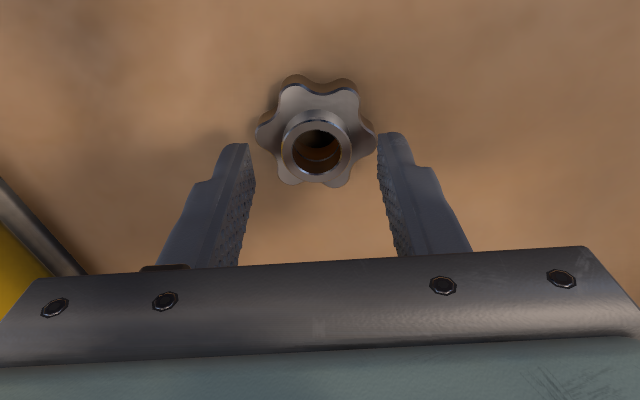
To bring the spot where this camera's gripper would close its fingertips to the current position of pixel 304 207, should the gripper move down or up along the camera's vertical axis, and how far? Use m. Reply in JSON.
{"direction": "down", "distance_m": 0.021}

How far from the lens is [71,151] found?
7.67 inches

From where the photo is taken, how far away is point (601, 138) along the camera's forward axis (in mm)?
193

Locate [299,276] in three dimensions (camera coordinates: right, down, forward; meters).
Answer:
(-0.004, 0.015, 0.075)

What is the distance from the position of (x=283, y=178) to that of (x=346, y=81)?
2.08 inches

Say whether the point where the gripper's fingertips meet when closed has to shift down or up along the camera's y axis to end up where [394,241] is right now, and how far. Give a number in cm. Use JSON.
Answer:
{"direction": "down", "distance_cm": 3.0}

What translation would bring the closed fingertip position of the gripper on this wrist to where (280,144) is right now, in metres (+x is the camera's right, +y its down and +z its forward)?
(-0.016, -0.008, 0.015)

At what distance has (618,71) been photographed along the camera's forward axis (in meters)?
0.17

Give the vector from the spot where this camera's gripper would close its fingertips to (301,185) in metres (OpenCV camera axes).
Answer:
(-0.007, 0.009, 0.044)

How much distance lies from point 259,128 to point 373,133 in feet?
0.17

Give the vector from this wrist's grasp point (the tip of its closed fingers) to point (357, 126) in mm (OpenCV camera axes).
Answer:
(19, -15, 10)

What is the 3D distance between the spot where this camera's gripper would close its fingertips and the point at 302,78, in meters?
0.04

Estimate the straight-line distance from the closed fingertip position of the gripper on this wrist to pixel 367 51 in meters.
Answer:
0.05

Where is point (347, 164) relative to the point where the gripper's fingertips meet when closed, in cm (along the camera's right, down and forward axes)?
(1.4, 0.1, 0.7)

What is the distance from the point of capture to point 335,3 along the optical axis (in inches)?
6.25

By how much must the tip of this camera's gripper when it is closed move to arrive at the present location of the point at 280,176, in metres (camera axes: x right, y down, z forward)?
(-0.016, 0.006, 0.024)

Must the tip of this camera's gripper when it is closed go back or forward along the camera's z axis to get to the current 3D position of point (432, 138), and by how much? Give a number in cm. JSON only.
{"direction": "forward", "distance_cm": 2.9}

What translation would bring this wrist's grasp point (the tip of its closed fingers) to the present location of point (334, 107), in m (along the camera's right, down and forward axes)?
(0.008, -0.023, 0.005)

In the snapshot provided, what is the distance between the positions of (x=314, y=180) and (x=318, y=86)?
1.61 inches

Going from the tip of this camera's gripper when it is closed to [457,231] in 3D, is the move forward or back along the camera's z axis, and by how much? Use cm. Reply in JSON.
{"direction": "back", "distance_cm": 6.1}
